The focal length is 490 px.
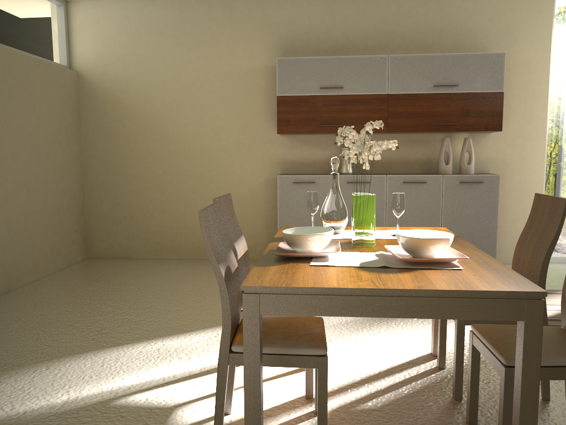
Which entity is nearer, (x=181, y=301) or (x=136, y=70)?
(x=181, y=301)

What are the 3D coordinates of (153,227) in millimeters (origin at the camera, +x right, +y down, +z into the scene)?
(-1535, 181, 5830)

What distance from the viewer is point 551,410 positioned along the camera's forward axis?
7.75ft

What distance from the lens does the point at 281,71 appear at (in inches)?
203

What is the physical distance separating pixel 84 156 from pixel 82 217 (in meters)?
0.73

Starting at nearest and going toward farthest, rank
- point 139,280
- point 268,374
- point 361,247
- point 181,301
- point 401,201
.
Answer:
1. point 361,247
2. point 401,201
3. point 268,374
4. point 181,301
5. point 139,280

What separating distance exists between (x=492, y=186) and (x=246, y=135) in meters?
2.71

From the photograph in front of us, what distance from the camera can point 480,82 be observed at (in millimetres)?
4971

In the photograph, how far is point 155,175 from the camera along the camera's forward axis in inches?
227

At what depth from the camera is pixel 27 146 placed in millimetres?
4747

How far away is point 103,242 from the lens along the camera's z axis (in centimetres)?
591

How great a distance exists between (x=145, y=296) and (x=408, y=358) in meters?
2.39

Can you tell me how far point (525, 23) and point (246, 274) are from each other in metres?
4.37

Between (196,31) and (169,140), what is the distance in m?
1.25

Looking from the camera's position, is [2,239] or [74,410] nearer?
[74,410]

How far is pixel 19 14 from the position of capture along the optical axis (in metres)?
4.80

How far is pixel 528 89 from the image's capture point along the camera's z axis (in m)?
5.26

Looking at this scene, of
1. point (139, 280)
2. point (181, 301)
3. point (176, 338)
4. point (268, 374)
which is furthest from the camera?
point (139, 280)

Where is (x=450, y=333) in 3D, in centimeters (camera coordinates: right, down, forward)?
(116, 84, 339)

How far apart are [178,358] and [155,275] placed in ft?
7.19

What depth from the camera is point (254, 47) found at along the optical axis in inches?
216

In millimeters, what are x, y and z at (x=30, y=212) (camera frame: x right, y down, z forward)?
(-2473, 3, 4795)
